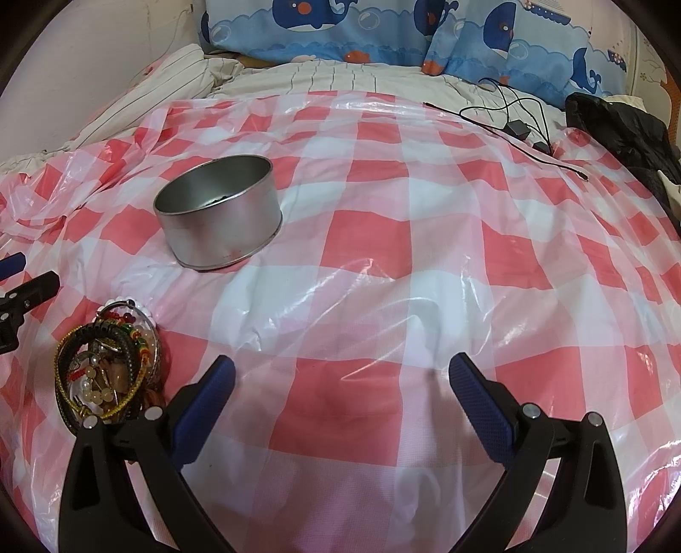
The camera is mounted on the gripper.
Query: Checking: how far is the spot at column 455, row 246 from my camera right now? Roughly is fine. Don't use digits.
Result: one hundred fifty-seven millimetres
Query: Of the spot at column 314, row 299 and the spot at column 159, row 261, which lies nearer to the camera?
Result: the spot at column 314, row 299
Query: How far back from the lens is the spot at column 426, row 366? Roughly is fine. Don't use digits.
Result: one hundred twenty-two millimetres
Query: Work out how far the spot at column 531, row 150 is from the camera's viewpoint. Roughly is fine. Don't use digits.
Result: three hundred thirty-one millimetres
